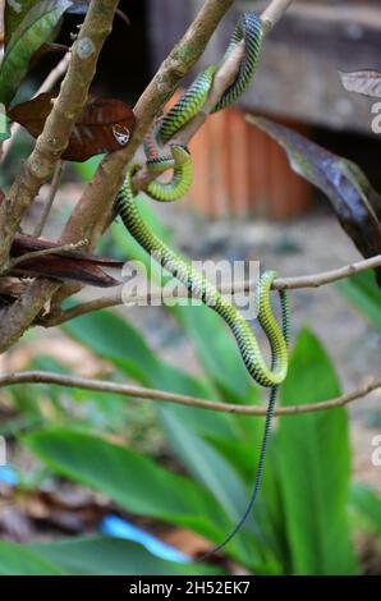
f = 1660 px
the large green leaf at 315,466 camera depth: 70.6 in
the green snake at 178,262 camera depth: 47.6 in
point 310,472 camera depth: 70.5 in
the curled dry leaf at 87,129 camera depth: 44.8 in
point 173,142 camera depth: 49.0 in
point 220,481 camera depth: 75.9 in
